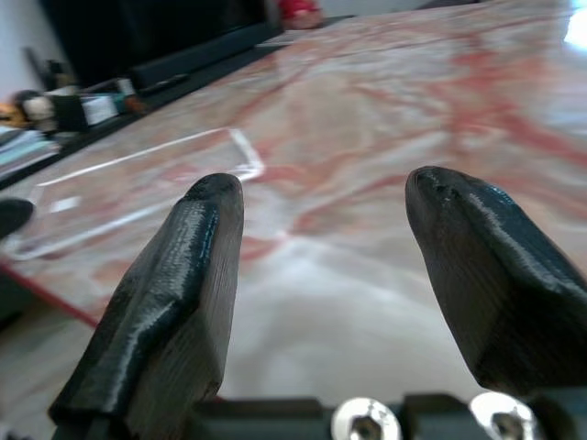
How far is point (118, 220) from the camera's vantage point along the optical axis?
0.879ft

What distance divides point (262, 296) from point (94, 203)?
7.60 inches

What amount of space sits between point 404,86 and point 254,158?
0.190 metres

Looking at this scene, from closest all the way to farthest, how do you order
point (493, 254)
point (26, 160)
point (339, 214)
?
point (493, 254) → point (339, 214) → point (26, 160)

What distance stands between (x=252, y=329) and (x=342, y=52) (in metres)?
0.520

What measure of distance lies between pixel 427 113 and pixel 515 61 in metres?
0.156

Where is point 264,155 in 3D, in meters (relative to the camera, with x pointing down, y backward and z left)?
(-0.050, -0.316, 0.021)

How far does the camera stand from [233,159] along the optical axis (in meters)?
0.324

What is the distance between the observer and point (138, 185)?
313 mm

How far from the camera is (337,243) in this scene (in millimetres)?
201

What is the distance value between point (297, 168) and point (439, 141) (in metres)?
0.108

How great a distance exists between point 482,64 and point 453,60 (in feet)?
0.125

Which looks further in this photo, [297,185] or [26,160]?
[26,160]

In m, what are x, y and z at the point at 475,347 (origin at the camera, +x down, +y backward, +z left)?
(0.025, -0.070, -0.035)

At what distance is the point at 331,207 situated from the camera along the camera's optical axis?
0.232m

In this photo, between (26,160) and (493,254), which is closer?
(493,254)

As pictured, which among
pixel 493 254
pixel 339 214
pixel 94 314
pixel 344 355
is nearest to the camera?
pixel 493 254

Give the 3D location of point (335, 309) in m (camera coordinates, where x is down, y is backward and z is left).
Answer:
(0.041, -0.163, -0.020)

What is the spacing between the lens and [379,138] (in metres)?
0.301

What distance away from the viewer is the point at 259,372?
143 mm

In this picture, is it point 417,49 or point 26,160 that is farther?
point 26,160

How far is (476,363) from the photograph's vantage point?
7.1 centimetres

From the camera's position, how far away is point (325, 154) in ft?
0.971
